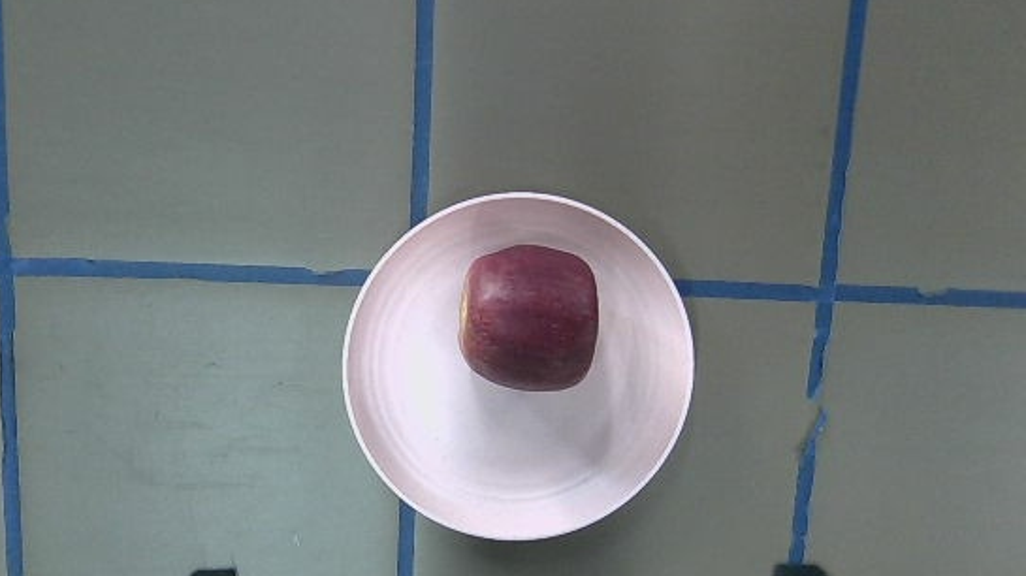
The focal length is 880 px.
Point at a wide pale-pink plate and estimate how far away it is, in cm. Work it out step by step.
Pixel: (441, 465)
Opposite edges: (343, 366), (695, 366)
Span in pixels = 695 − 343 = 352 px
Real span ≈ 19.7 cm
Depth = focal length × real span ÷ span in pixels = 880 × 19.7 ÷ 352 = 49.2 cm
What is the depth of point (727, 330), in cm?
51.7
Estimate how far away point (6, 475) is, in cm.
52.9
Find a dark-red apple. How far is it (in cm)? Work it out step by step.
Pixel: (529, 319)
Opposite edges: (528, 245), (528, 390)
Span in pixels = 390 − 245 = 145 px
Real span ≈ 7.4 cm
Depth = focal length × real span ÷ span in pixels = 880 × 7.4 ÷ 145 = 44.9 cm
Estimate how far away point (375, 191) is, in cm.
50.3
